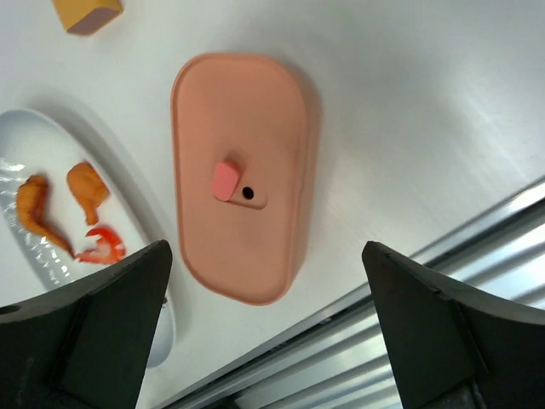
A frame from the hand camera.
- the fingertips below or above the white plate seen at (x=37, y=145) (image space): Below.
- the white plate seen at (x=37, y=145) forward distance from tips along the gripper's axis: 20.5 centimeters.
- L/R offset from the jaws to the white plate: 26.2 centimeters left.
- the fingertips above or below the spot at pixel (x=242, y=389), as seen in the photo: Above.
